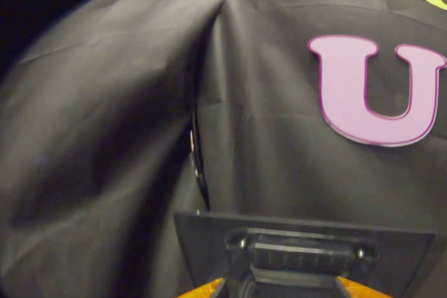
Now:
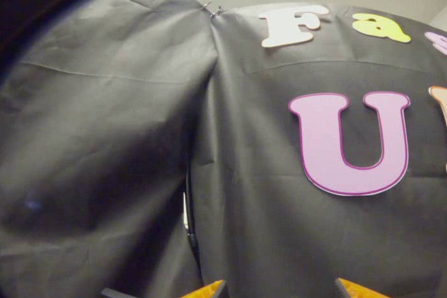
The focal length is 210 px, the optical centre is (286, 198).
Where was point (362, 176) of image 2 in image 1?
[384, 125]
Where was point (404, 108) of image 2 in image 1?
[440, 68]
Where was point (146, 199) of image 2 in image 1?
[151, 150]
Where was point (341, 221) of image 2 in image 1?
[355, 169]
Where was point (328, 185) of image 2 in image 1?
[346, 129]
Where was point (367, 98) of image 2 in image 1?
[399, 49]
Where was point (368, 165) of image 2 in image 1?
[392, 115]
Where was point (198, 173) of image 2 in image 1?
[205, 113]
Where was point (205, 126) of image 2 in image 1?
[211, 65]
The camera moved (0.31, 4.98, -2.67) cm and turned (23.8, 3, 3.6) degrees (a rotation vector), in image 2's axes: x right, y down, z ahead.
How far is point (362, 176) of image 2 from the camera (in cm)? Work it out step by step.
Match in image 1: (384, 125)
Lens distortion: too large to triangulate
Depth ~ 49.2 cm
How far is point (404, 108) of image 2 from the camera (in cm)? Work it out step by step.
Match in image 1: (440, 68)
Lens distortion: too large to triangulate
Depth ~ 43.5 cm
